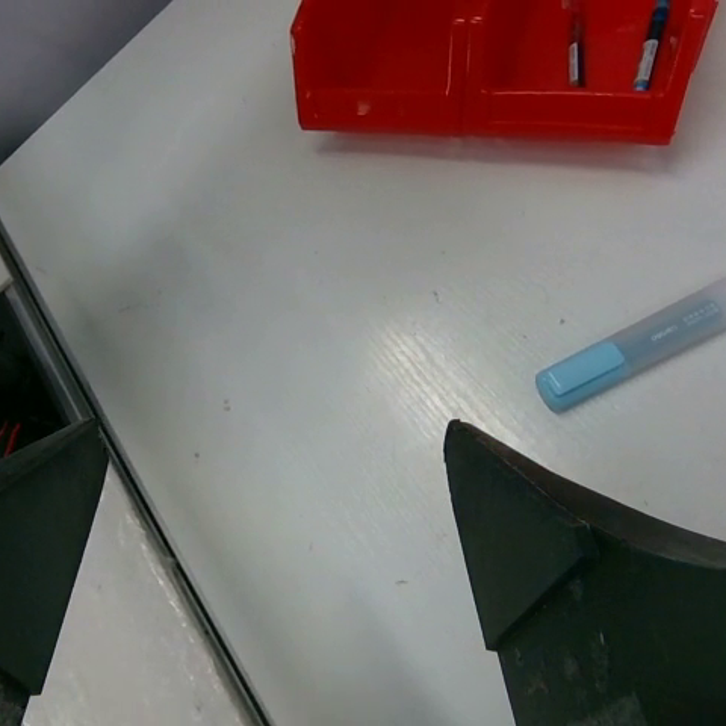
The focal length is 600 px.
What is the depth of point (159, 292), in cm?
47.0
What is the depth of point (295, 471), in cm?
38.1
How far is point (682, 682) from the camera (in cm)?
6.1
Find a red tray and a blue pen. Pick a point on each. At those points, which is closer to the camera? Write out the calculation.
Red tray: pixel (392, 67), depth ≈ 45.0 cm
Blue pen: pixel (725, 303), depth ≈ 31.4 cm
Comparison: 31.4 < 45.0
Answer: blue pen
